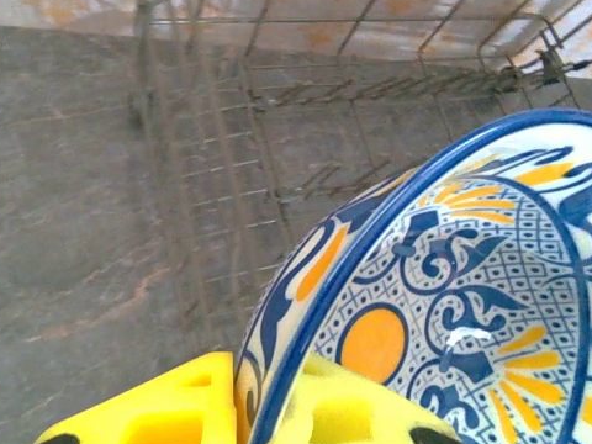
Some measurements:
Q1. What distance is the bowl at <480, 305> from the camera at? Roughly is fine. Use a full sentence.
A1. In camera coordinates, the bowl at <480, 305> has a depth of 14 cm.

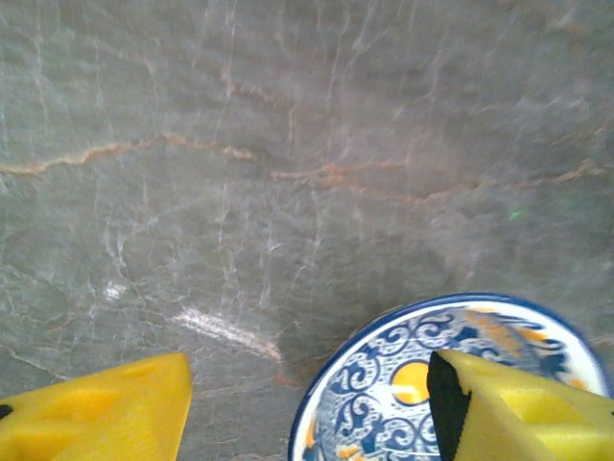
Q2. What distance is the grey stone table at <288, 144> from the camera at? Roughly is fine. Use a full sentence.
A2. In camera coordinates, the grey stone table at <288, 144> has a depth of 17 cm.

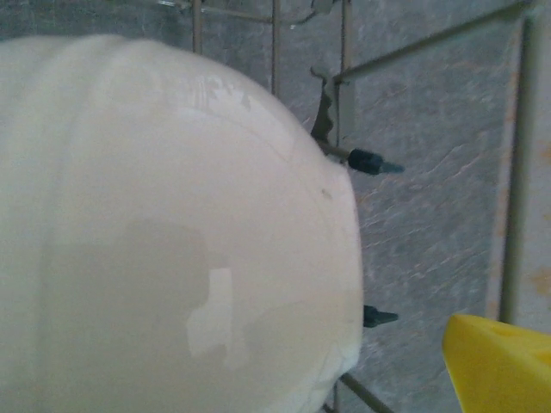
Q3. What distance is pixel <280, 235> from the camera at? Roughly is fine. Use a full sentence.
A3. In camera coordinates, pixel <280, 235> has a depth of 8 cm.

